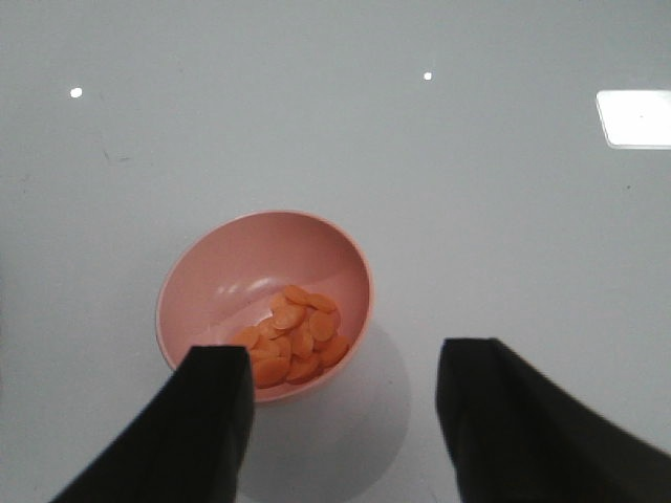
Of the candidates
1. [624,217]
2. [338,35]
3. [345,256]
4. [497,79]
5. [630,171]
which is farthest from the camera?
[338,35]

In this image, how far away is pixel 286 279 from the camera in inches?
14.79

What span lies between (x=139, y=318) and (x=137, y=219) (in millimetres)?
97

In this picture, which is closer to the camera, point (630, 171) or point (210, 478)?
point (210, 478)

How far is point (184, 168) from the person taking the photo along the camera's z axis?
18.65 inches

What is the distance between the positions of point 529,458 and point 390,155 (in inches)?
15.48

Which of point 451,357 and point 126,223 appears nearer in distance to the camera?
point 451,357

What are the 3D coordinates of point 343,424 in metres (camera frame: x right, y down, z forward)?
(0.007, 0.116, 0.324)

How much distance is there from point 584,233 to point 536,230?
1.36 inches

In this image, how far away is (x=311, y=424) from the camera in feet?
1.07

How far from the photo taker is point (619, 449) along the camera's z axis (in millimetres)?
75

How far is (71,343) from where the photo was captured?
37.8cm

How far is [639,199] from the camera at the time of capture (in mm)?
407

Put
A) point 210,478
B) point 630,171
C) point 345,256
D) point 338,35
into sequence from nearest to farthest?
point 210,478, point 345,256, point 630,171, point 338,35

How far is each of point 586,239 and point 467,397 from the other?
33.8cm

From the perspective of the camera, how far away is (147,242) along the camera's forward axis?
1.398 feet

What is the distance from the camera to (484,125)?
471 millimetres

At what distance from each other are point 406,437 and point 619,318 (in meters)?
0.17

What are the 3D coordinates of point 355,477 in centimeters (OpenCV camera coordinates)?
(1.4, 14.0, 30.6)

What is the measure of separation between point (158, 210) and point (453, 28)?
36.4 centimetres

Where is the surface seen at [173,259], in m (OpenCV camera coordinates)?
(-0.127, 0.016, 0.414)

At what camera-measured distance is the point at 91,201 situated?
460 mm

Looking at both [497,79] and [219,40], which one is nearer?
[497,79]
